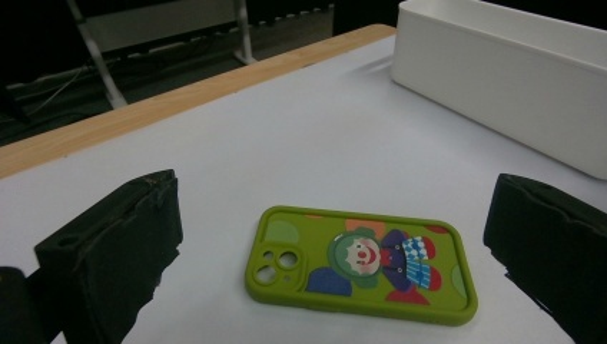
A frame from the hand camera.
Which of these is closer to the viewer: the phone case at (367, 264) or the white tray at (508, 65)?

phone case

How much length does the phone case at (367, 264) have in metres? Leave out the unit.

0.149

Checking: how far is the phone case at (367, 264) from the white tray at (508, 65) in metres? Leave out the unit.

0.239

